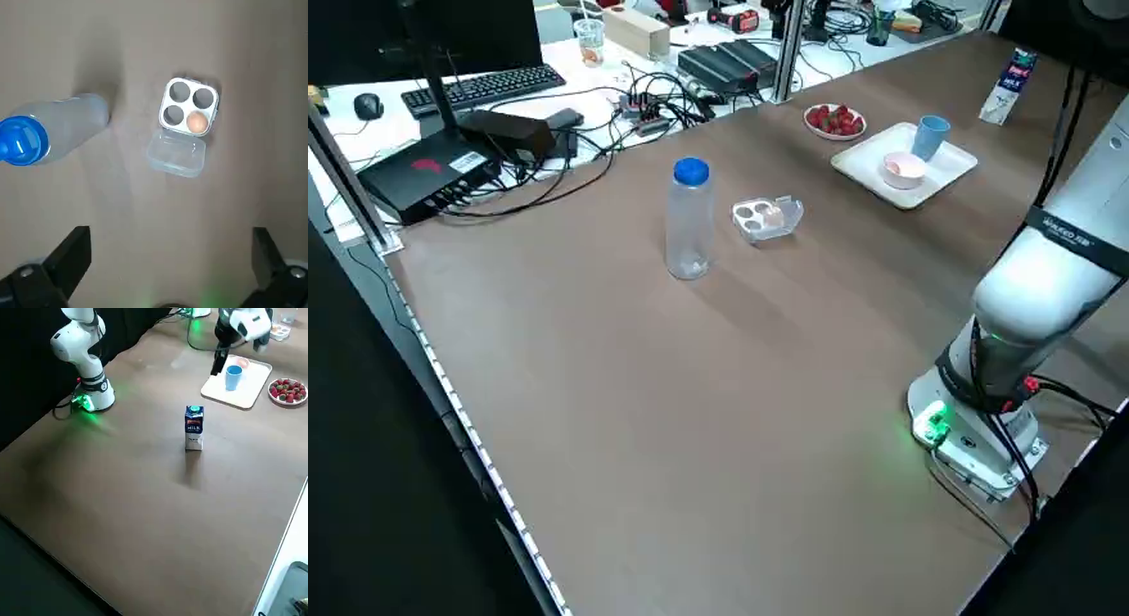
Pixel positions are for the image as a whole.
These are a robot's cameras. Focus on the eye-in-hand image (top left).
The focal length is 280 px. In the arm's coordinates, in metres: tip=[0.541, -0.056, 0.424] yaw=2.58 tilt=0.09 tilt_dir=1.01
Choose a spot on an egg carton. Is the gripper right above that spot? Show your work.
Egg carton: pixel (188, 107)
Spot straight below the gripper: (186, 126)
Error right in the image: about 0.003 m
Error up in the image: about 0.035 m
Image right, in the arm's axes = (cos(yaw), sin(yaw)) = (cos(2.58), sin(2.58)) = (-0.846, 0.533)
Image up, in the arm's axes = (-sin(yaw), cos(yaw)) = (-0.533, -0.846)
Move = error right * image right + error up * image up = 0.003 * (-0.846, 0.533) + 0.035 * (-0.533, -0.846) = (-0.021, -0.028) m
New position = tip + move = (0.541, -0.056) + (-0.021, -0.028) = (0.520, -0.084) m
Length of the move = sqrt((-0.021)^2 + (-0.028)^2) = 0.035 m
Lined up (within 0.02 m)? 0.035 >= 0.02, so no
